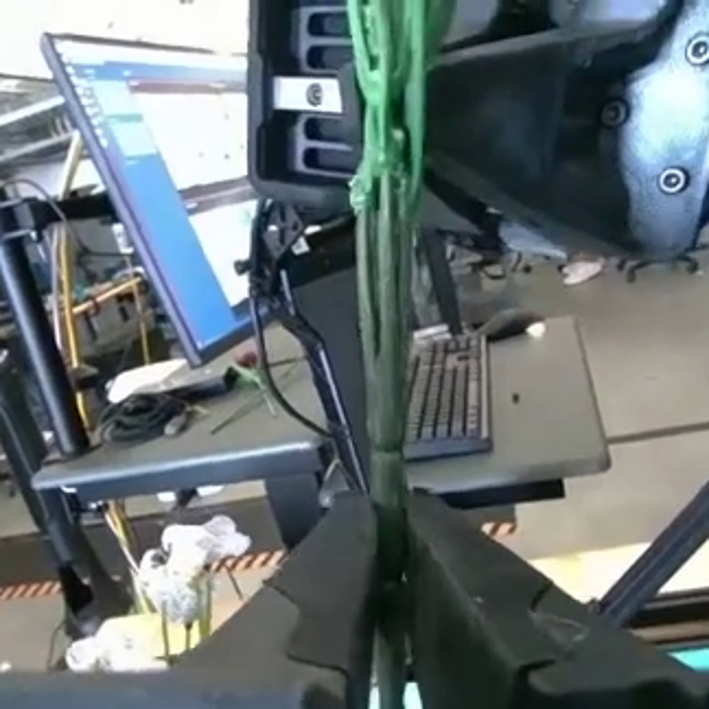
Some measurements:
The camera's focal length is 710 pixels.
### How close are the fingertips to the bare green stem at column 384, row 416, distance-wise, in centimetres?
Distance is 2.0 centimetres.

